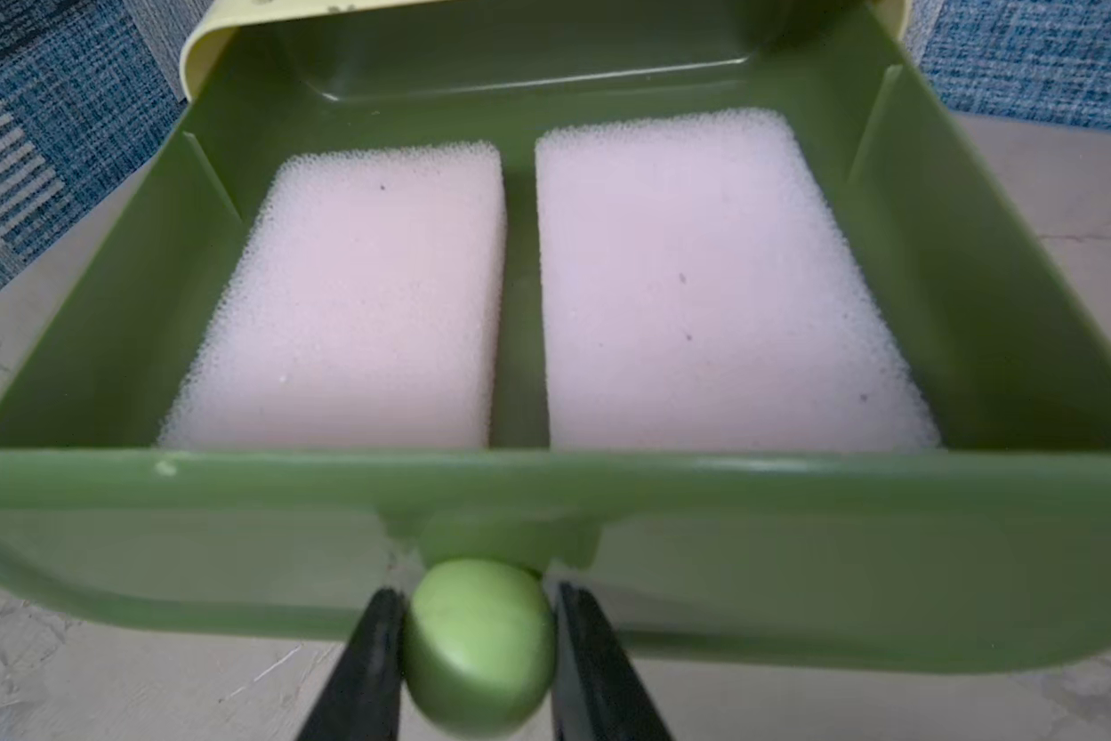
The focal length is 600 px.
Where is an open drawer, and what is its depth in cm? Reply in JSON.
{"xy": [137, 284], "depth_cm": 15.4}
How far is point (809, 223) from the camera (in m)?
0.157
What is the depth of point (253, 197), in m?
0.197
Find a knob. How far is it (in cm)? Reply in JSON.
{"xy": [476, 656], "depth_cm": 8.0}
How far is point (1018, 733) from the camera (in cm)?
22.0
